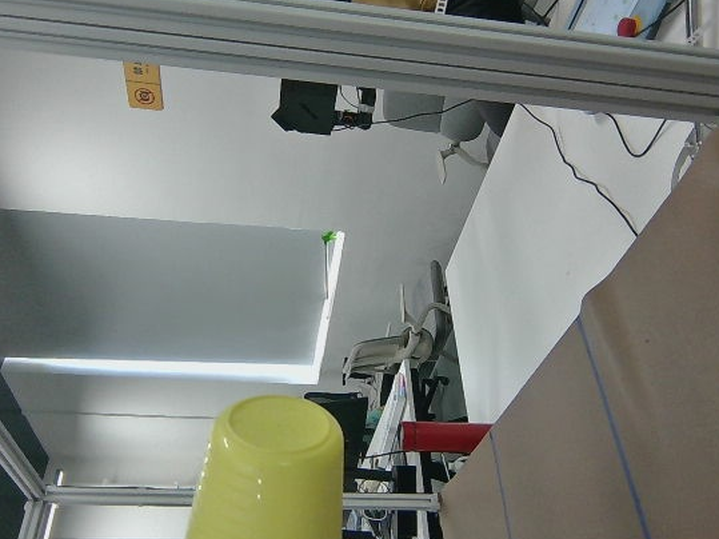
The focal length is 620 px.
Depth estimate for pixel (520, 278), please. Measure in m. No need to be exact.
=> 1.35 metres
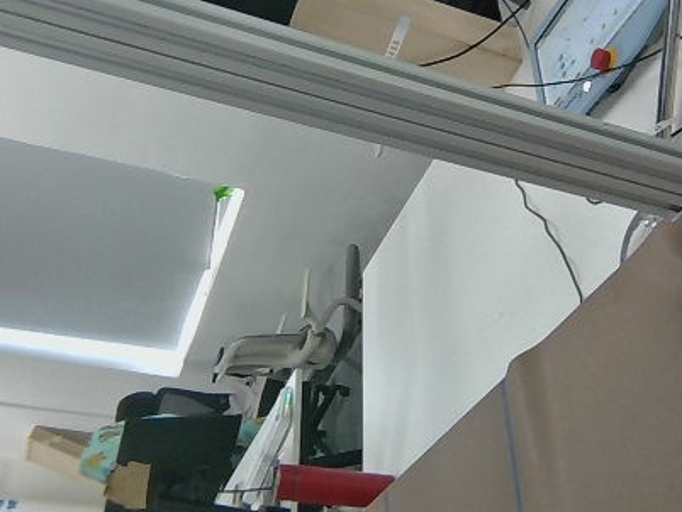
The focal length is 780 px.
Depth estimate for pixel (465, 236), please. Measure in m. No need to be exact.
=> 1.40 metres
